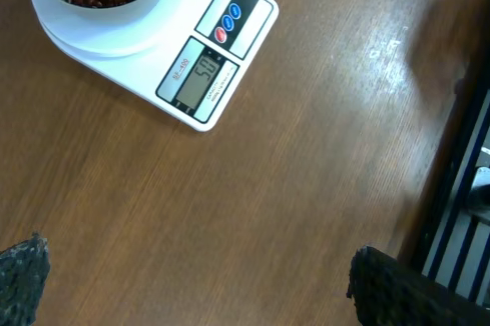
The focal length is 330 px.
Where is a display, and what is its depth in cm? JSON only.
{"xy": [200, 77], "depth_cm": 30.7}
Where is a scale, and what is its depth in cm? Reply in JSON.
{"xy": [171, 44], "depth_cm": 30.5}
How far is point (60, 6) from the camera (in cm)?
25.4
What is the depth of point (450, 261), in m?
0.294
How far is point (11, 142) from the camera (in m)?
0.308
